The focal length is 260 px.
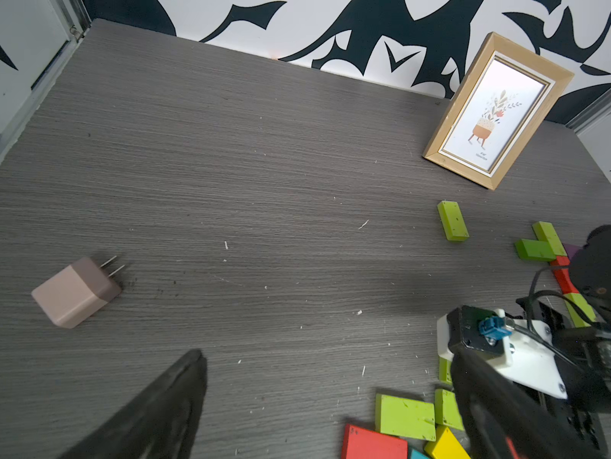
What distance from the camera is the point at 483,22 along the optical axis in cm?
45.5

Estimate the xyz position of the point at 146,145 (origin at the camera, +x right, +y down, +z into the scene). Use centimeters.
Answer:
(-21.0, -10.6, 35.4)

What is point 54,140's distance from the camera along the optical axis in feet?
1.095

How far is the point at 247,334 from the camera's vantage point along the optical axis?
0.897 ft

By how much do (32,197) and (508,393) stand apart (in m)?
0.424

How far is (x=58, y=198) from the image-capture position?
303mm

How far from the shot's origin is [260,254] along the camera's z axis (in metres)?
0.313

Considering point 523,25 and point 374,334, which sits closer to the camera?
point 374,334

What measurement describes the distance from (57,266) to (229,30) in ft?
1.425

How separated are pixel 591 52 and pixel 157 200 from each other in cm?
87.9

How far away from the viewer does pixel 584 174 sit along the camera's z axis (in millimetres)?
541

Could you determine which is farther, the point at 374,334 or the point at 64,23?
the point at 64,23

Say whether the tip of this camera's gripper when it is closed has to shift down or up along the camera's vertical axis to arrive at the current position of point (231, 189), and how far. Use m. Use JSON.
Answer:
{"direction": "up", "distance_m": 0.098}

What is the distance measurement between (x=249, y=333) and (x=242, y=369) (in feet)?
0.102

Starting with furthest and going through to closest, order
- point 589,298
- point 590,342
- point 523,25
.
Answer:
point 523,25 > point 590,342 > point 589,298

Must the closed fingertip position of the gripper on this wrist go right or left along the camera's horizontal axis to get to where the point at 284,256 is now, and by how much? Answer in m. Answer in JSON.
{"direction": "left", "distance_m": 0.032}

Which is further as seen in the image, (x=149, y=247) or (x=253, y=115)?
(x=253, y=115)

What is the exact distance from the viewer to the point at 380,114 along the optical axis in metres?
0.486

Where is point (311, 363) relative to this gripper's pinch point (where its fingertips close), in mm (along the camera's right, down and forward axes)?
(0, 83, 175)

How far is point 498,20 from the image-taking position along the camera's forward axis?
450mm

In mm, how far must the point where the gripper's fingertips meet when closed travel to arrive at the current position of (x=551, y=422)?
64

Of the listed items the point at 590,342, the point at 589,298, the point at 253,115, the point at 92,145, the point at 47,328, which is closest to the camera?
the point at 589,298

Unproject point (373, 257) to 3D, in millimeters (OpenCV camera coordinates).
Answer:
(93, 35, 339)

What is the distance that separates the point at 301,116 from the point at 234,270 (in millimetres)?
277

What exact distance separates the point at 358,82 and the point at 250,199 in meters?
0.357

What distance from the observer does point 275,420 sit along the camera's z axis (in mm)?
246

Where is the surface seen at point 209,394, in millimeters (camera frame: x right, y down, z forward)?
(-87, 140, 246)
